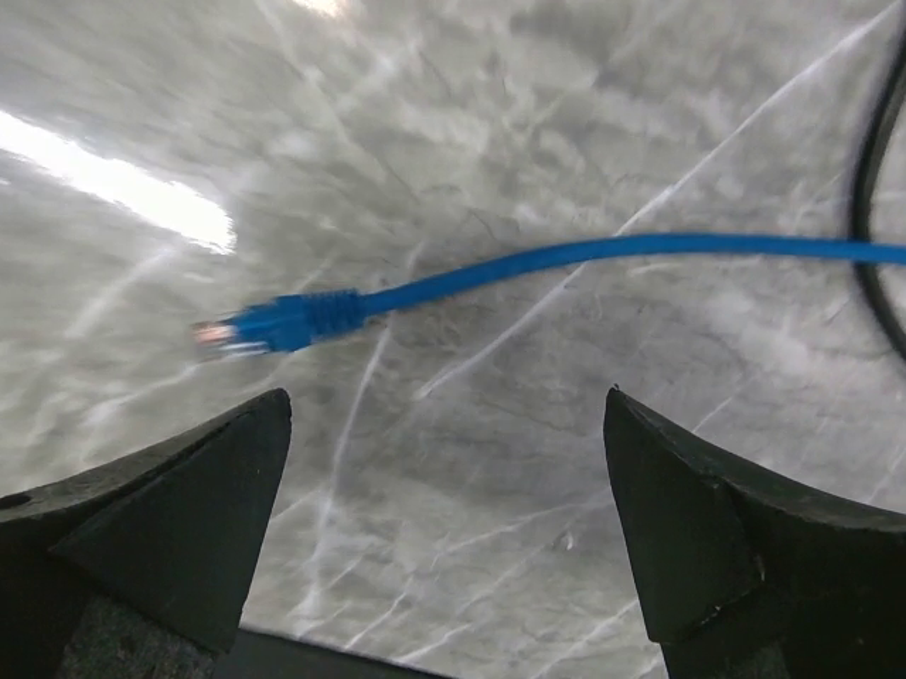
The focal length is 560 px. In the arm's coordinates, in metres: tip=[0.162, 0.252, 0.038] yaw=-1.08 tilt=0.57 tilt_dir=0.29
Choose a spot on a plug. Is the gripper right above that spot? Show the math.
Plug: pixel (234, 334)
Going straight down, the gripper lands at: (437, 371)
Error right in the image ~ -0.057 m
Error up in the image ~ 0.017 m
Image right, in the arm's axes = (cos(yaw), sin(yaw)) = (cos(-1.08), sin(-1.08)) = (0.471, -0.882)
Image up, in the arm's axes = (-sin(yaw), cos(yaw)) = (0.882, 0.471)
Move = error right * image right + error up * image up = -0.057 * (0.471, -0.882) + 0.017 * (0.882, 0.471) = (-0.012, 0.058) m
Target = tip + move = (0.162, 0.252) + (-0.012, 0.058) = (0.150, 0.310) m
Distance to move = sqrt((-0.012)**2 + 0.058**2) = 0.059 m
Lined up (within 0.02 m)? 0.059 >= 0.02, so no
